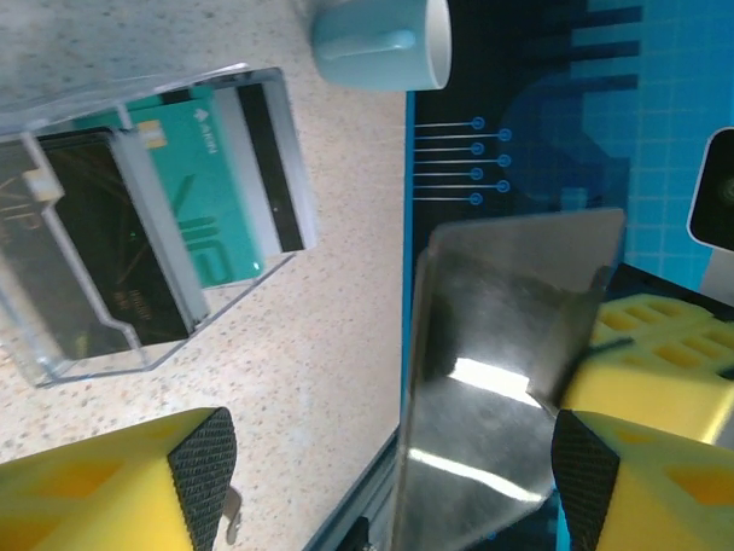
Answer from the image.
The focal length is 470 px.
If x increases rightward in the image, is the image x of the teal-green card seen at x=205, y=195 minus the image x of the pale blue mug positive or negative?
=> negative
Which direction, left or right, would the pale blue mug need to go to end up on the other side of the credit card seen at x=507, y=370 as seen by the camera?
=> right
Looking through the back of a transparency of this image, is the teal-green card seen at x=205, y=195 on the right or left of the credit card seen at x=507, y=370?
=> right
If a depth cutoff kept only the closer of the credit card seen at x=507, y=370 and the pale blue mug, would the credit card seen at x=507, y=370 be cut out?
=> no
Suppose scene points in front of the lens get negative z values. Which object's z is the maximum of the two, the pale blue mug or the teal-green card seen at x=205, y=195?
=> the teal-green card
